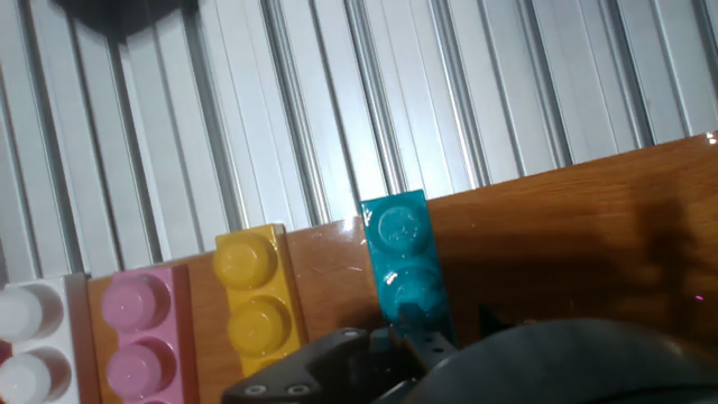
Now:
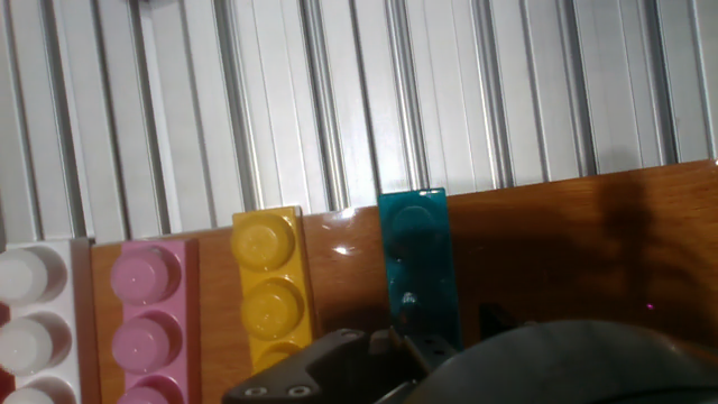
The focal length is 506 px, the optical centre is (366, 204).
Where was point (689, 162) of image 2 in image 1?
[667, 142]
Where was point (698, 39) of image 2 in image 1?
[661, 21]
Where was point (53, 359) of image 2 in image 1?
[52, 393]
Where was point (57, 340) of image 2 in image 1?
[56, 375]
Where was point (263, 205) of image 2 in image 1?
[248, 226]
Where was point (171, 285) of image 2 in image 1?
[160, 311]
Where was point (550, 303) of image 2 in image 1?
[540, 298]
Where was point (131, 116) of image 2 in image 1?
[117, 153]
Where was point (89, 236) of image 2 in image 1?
[86, 271]
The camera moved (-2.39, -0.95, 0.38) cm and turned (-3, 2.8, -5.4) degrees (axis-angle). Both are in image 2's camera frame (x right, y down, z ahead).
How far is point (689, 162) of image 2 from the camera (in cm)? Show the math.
Match in image 1: (667, 142)
Lens distortion: small
Corrected for the turn = (667, 142) rotated by (3, -2.8, 5.4) degrees = (642, 144)
Parallax in x = 642 - 689 = -47 px
Pixels from centre = 642 - 366 = 276 px
Depth = (focal length * move right - pixels from centre * move ahead) / parallax = (506 * (-2.39) - 276 * 0.38) / (-47) = (-1209.34 - 104.88) / (-47) = -1314.22 / (-47) = 28.0 cm
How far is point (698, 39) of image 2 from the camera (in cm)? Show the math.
Match in image 1: (661, 21)
Lens distortion: small
Corrected for the turn = (661, 21) rotated by (3, -2.8, 5.4) degrees = (651, 23)
Parallax in x = 651 - 698 = -47 px
Pixels from centre = 651 - 366 = 285 px
Depth = (focal length * move right - pixels from centre * move ahead) / parallax = (506 * (-2.39) - 285 * 0.38) / (-47) = (-1209.34 - 108.3) / (-47) = -1317.64 / (-47) = 28.0 cm
